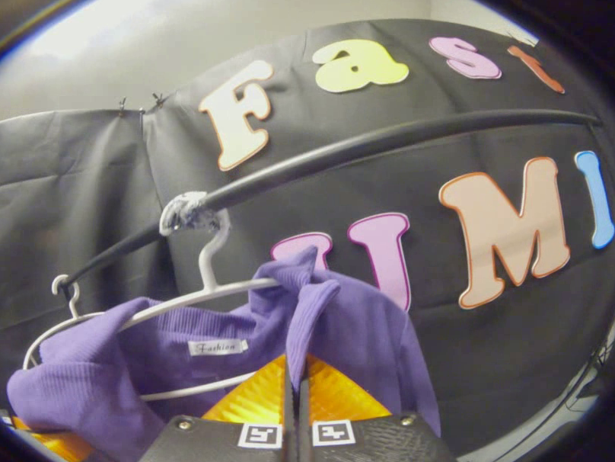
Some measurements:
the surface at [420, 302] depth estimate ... 45.3 centimeters
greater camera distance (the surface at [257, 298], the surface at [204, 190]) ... the surface at [204, 190]
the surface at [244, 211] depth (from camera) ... 57.3 centimeters
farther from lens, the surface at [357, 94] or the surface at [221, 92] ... the surface at [221, 92]
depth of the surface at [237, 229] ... 57.8 centimeters
